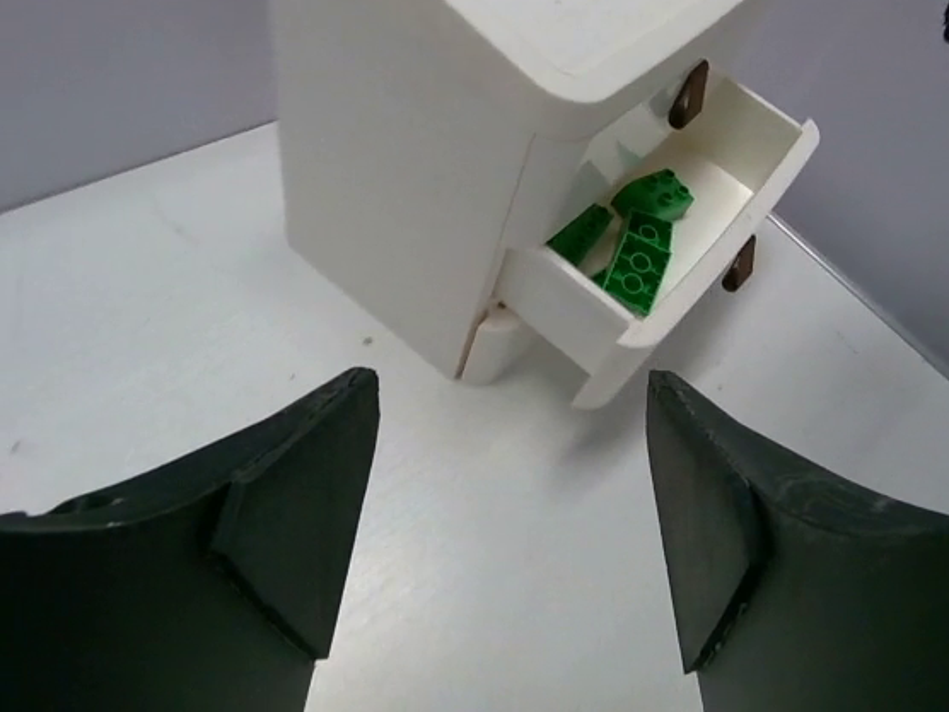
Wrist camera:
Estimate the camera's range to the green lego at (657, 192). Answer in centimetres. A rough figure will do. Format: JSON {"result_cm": 47}
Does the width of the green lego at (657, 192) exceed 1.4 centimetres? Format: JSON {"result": true}
